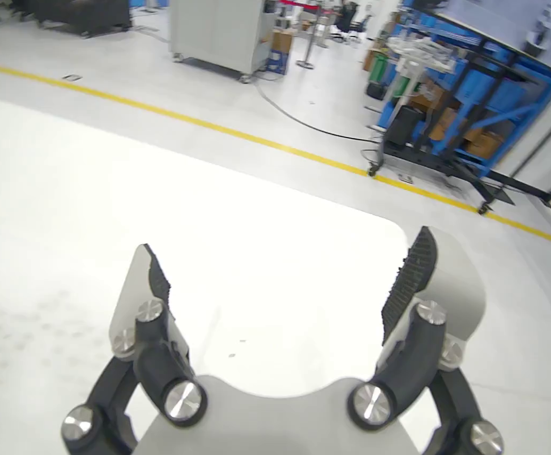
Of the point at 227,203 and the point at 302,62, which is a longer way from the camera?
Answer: point at 302,62
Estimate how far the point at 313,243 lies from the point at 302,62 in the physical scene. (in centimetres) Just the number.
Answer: 452
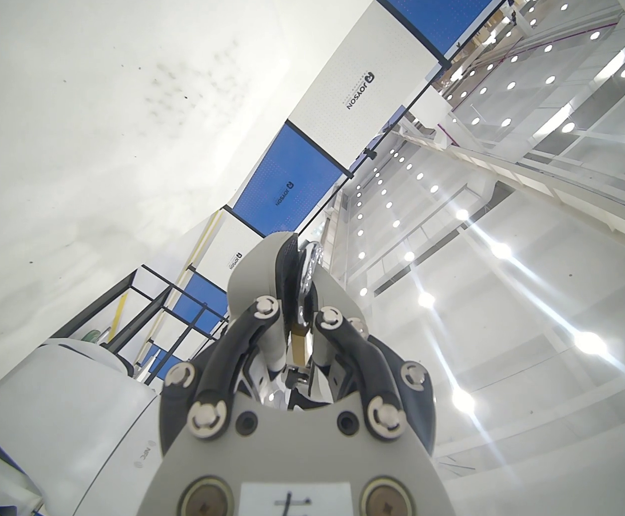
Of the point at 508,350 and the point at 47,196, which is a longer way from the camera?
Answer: point at 508,350
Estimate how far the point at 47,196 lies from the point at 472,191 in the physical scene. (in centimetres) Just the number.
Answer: 1152
